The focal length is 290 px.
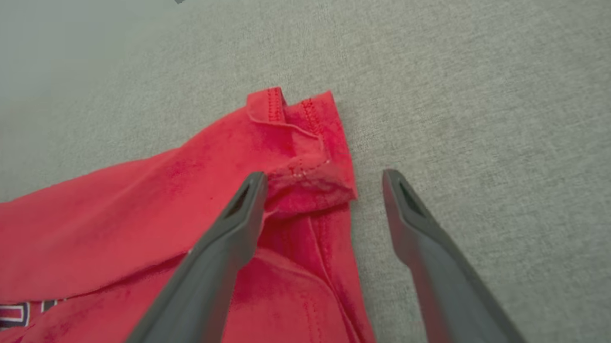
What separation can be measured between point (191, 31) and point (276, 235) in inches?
9.94

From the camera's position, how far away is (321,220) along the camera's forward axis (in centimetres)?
14.3

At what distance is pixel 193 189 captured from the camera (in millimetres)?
172

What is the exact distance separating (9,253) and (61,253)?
0.074m

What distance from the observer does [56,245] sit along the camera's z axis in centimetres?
19.8

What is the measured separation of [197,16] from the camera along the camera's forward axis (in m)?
0.308

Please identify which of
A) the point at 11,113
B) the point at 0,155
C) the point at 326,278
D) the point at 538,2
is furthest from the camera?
the point at 11,113

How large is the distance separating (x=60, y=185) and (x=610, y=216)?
32.7cm

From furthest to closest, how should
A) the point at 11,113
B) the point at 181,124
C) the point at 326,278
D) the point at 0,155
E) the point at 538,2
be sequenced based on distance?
the point at 11,113 → the point at 0,155 → the point at 181,124 → the point at 538,2 → the point at 326,278

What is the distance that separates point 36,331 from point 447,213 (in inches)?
9.76

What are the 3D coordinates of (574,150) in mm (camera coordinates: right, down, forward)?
(116, -9, 118)

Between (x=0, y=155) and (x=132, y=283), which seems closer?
(x=132, y=283)

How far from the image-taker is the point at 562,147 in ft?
0.394

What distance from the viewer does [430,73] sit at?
0.158 metres

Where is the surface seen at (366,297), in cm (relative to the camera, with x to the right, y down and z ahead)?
(2.7, 5.6, 13.0)

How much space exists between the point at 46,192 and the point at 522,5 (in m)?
0.354

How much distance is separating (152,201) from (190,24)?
0.217 metres

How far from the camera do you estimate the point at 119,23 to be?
27.51 inches

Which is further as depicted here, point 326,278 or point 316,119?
point 316,119

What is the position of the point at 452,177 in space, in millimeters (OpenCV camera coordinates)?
(68, 3, 133)

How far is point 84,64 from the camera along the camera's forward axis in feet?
1.258

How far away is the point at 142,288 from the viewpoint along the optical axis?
0.164 meters

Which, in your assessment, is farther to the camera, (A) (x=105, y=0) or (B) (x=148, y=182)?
(A) (x=105, y=0)
